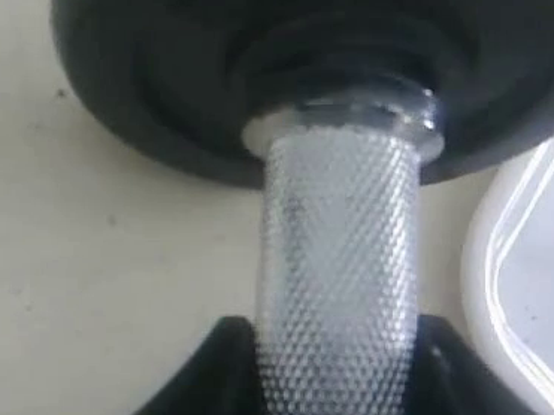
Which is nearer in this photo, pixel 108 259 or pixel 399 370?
pixel 399 370

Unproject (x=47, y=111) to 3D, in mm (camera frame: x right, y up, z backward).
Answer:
(-43, 18, -144)

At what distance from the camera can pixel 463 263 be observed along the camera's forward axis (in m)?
0.176

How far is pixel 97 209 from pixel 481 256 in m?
0.092

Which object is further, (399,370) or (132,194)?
(132,194)

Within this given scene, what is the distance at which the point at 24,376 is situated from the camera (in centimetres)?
13.3

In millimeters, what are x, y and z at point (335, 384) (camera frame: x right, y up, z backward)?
(8, -24, -97)

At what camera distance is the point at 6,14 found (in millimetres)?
145

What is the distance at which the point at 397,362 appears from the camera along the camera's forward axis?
10.0cm

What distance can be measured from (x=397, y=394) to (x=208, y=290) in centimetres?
6.1

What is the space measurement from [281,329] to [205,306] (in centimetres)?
5.0

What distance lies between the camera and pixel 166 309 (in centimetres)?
14.7

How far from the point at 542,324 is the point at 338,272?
0.108 meters

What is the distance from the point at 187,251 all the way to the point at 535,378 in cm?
9.6

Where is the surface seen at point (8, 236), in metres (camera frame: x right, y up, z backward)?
(-0.048, -0.005, -0.137)

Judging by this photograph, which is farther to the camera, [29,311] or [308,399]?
[29,311]

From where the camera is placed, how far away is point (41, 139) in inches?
5.62

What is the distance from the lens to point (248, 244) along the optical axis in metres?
0.157

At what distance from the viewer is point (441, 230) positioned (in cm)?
17.7

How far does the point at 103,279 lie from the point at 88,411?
0.078 ft

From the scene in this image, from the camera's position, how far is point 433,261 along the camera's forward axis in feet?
0.571
